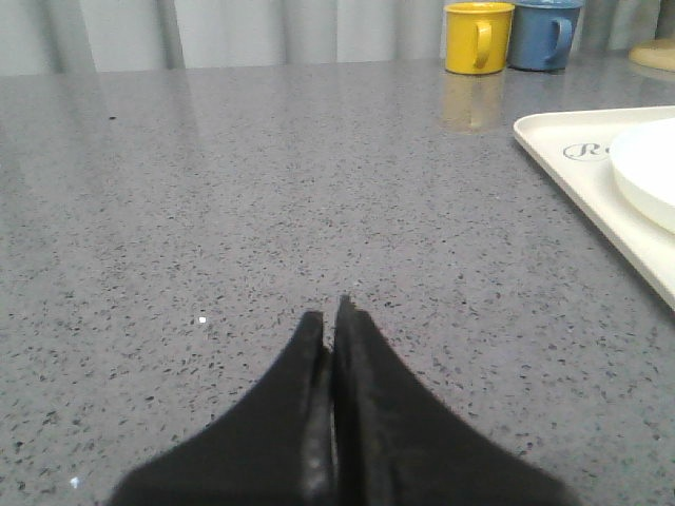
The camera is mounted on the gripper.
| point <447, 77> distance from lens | 591 mm |
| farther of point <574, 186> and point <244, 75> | Point <244, 75> |
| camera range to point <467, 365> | 194 mm |
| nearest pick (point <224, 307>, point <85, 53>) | Point <224, 307> |
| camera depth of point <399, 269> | 251 mm |
